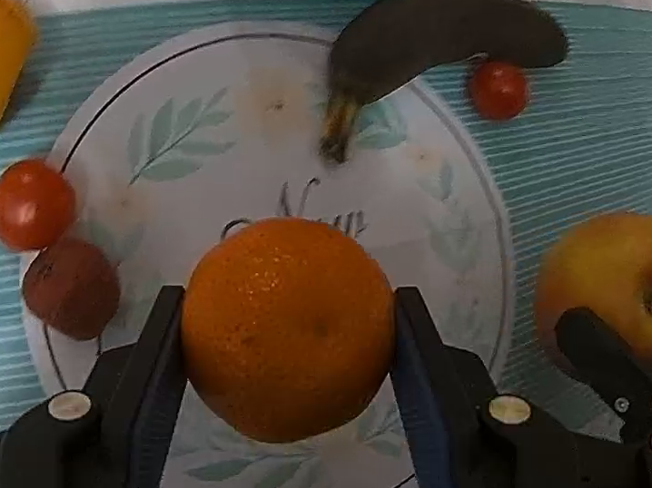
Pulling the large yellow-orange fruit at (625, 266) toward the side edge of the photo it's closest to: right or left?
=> right
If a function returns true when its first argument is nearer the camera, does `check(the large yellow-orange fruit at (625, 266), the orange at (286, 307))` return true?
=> no
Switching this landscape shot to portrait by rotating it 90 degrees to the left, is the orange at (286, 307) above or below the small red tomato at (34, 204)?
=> above
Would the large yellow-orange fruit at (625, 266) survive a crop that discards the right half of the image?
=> no
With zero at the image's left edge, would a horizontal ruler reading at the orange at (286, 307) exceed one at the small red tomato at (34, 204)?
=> yes
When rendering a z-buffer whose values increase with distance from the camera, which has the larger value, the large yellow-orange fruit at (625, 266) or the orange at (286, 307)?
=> the large yellow-orange fruit
